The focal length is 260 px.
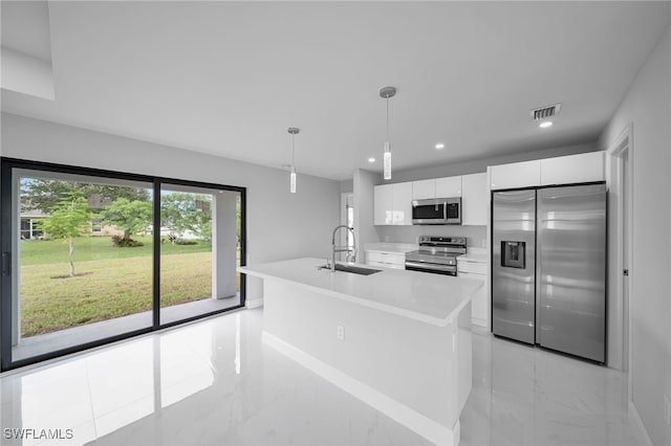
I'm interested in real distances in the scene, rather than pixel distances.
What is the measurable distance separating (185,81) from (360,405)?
278 centimetres

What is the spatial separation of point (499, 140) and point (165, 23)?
3.43 m

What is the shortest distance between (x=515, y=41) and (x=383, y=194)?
354 centimetres

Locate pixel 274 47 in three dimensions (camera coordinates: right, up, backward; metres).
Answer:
(-0.36, 1.02, -1.49)

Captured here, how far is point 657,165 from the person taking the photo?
4.85ft

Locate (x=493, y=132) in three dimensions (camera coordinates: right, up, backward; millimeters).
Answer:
(1769, 1017, -2879)

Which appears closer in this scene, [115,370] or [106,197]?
[115,370]

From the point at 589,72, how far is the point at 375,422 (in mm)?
2850

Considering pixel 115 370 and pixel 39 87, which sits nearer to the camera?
pixel 39 87

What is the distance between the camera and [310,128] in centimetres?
276

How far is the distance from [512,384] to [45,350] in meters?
4.67

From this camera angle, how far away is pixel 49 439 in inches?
67.1

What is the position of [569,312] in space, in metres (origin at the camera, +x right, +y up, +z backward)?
(2.48, -0.95, -2.71)

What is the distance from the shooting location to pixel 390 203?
4820mm

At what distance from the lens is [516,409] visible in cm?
195

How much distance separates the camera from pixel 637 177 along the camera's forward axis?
173 centimetres

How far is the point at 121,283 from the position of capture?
3334 millimetres

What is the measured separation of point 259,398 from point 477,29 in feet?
9.55

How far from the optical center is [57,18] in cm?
128

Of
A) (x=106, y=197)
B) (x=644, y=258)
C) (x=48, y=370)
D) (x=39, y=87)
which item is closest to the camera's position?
(x=644, y=258)

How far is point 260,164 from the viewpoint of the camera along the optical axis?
4430mm

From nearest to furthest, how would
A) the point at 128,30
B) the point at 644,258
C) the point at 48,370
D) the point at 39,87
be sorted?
1. the point at 128,30
2. the point at 644,258
3. the point at 39,87
4. the point at 48,370
